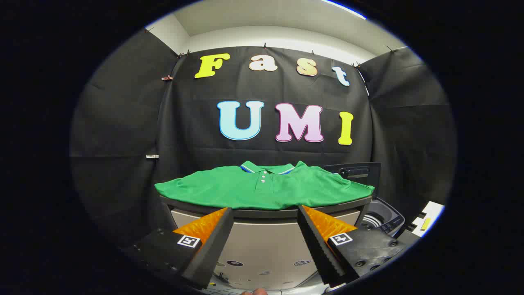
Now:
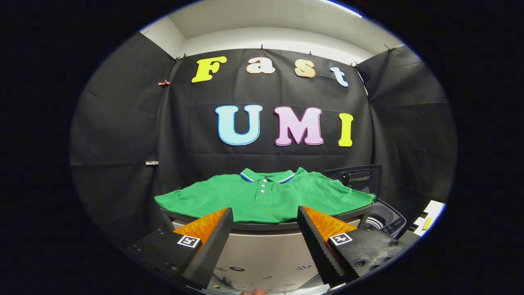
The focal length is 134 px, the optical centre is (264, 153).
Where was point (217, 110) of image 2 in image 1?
[219, 105]
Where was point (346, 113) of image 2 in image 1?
[346, 112]
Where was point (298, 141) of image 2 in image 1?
[298, 137]
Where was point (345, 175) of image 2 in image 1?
[344, 172]
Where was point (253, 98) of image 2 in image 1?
[255, 95]
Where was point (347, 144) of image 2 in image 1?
[347, 142]
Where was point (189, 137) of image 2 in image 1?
[190, 131]
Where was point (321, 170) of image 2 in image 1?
[321, 165]
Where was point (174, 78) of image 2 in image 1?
[177, 73]
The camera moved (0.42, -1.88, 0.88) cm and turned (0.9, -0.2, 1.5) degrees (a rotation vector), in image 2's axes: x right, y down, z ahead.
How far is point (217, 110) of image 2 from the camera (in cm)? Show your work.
Match in image 1: (219, 105)
Lens distortion: too large to triangulate
Estimated depth ≈ 82.2 cm
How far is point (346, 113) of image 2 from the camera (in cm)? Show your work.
Match in image 1: (346, 112)
Lens distortion: too large to triangulate
Estimated depth ≈ 91.9 cm
